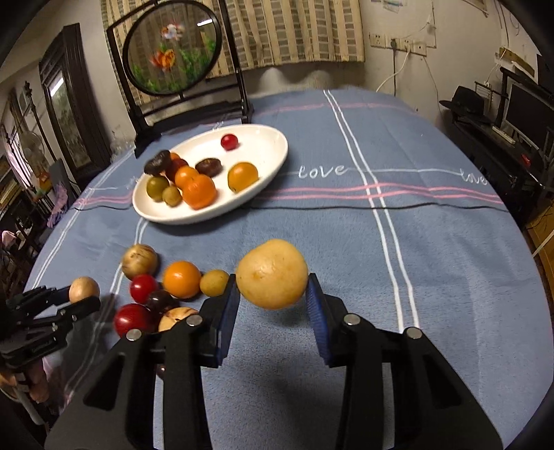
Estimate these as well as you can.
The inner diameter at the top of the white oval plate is 24.1cm.
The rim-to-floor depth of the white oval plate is 3.0cm.
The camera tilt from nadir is 43°.
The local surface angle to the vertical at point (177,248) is 90°.
